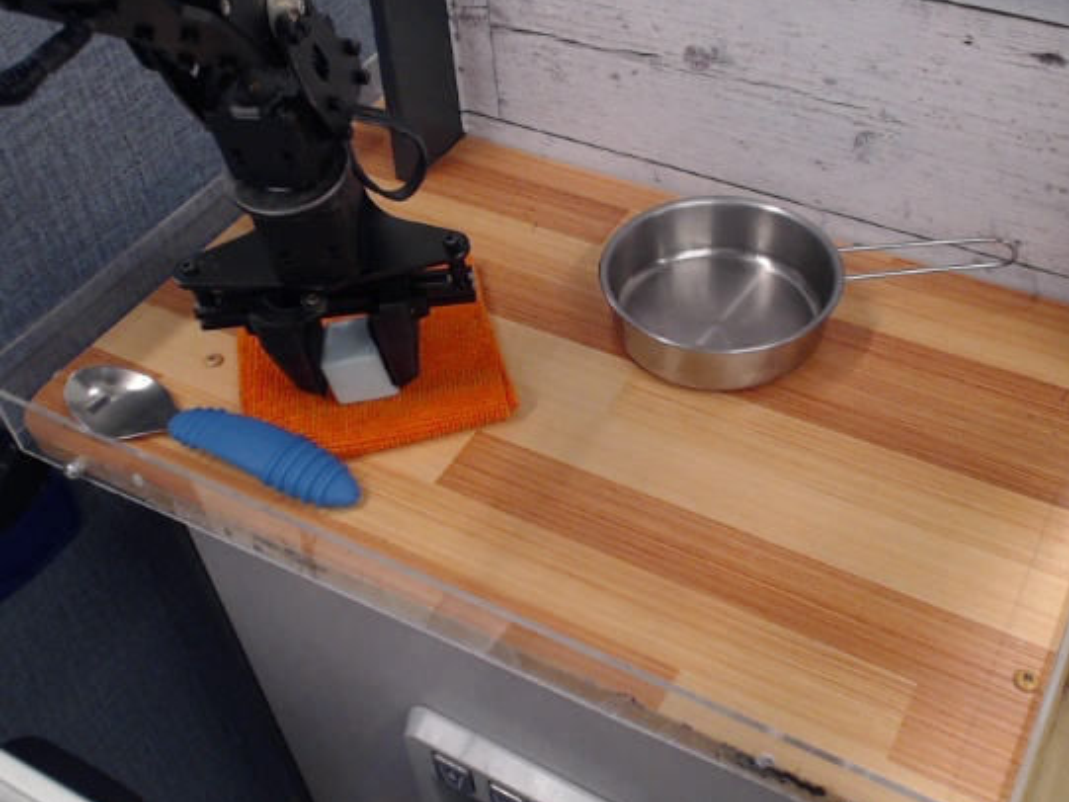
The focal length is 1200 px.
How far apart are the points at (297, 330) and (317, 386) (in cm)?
3.0
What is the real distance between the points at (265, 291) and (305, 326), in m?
0.029
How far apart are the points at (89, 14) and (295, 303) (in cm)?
15.2
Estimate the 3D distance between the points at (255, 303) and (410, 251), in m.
0.060
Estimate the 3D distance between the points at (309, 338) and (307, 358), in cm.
1.0
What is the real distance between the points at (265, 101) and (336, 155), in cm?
3.7
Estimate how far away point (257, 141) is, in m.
0.363
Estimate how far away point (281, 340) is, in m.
0.437
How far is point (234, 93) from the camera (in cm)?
35.7
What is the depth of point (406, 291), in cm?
43.2
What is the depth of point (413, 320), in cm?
43.5
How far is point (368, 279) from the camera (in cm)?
42.0
